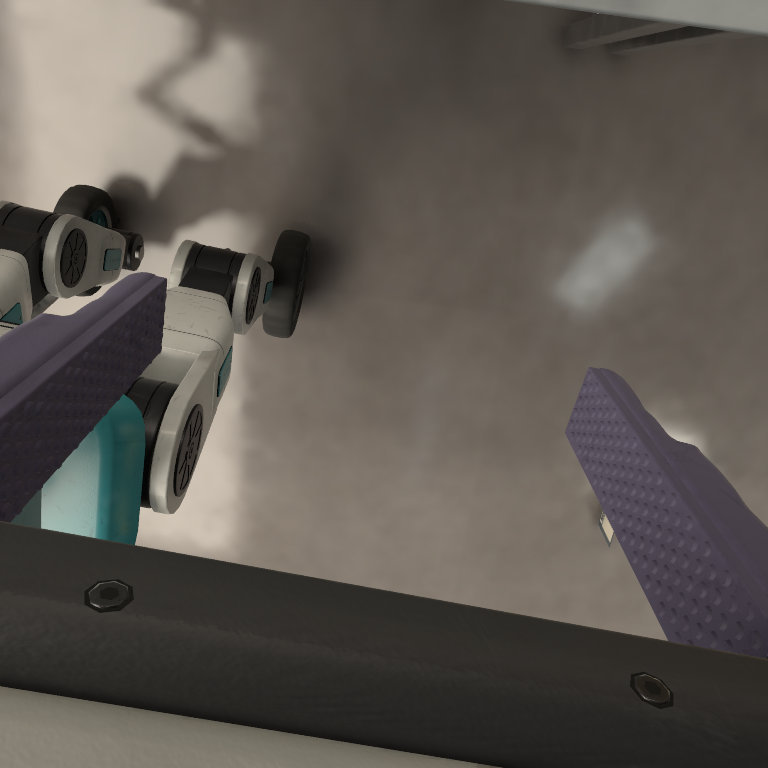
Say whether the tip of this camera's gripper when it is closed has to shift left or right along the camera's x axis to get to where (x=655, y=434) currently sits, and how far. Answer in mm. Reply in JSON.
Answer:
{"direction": "right", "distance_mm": 70}

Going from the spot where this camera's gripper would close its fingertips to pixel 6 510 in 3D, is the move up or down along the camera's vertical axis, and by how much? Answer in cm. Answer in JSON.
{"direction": "down", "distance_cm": 3.1}

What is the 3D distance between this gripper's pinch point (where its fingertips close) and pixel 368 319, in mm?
1256

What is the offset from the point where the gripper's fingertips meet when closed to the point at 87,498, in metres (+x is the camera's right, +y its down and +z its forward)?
(-0.263, 0.111, 0.398)

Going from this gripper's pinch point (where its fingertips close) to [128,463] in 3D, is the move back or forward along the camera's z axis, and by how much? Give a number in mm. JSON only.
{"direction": "forward", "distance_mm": 402}

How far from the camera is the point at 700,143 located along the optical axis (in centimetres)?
130.5

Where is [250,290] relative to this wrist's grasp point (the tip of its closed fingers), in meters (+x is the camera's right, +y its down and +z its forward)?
(-0.184, -0.123, 0.736)

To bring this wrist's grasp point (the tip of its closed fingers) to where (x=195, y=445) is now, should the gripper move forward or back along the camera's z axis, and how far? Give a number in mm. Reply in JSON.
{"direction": "forward", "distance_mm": 532}

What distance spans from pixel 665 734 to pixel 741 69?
1.479 m

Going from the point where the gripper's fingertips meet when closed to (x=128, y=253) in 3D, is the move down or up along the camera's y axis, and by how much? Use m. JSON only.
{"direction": "up", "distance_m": 0.236}

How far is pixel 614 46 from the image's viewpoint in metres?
1.206

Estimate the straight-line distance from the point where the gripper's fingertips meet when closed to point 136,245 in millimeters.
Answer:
1201

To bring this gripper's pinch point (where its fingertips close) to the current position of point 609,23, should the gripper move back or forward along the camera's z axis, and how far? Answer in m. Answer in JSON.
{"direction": "forward", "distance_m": 0.764}

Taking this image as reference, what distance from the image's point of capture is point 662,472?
151 mm

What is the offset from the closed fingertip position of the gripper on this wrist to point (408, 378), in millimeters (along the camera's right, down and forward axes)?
(58, -4, 1303)

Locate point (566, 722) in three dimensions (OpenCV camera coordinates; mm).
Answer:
(18, 34, 67)

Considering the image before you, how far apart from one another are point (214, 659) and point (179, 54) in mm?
1400

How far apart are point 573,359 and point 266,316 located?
2.236 feet

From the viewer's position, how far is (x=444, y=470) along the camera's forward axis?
1.605 meters

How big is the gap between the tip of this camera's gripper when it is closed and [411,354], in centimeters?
128.3
